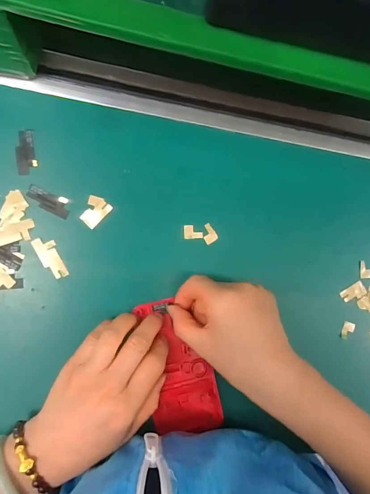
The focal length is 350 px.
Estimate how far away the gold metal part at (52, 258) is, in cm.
31.1
